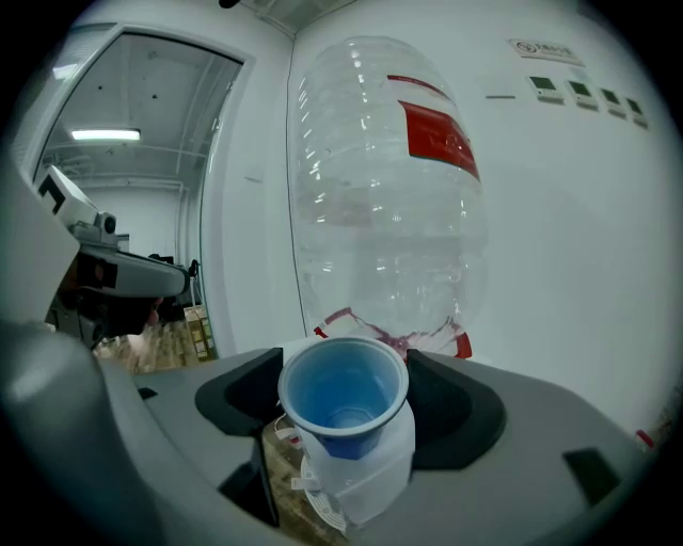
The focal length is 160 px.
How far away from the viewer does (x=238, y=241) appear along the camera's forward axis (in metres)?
0.678

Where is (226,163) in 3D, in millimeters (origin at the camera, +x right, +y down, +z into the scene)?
(-546, -523, 578)

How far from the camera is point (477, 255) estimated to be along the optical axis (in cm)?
29.2

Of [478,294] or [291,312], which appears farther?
[291,312]

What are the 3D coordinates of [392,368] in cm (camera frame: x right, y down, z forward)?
(2.9, 5.5, 8.3)

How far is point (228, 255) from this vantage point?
65.0 centimetres

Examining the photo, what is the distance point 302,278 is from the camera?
614 mm

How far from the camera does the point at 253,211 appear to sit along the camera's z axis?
0.719 metres

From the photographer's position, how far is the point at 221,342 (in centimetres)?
63.3

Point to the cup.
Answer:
[345,392]

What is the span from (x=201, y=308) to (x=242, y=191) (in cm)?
175.4

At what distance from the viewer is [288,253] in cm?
65.1

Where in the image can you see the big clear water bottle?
[383, 203]

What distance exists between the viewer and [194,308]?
1567mm

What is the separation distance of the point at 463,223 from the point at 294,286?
0.611 m

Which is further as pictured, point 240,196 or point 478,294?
point 240,196

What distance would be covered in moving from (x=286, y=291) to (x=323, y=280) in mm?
237

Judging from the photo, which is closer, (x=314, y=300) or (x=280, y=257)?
(x=314, y=300)

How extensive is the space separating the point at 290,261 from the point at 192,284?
138.13 inches
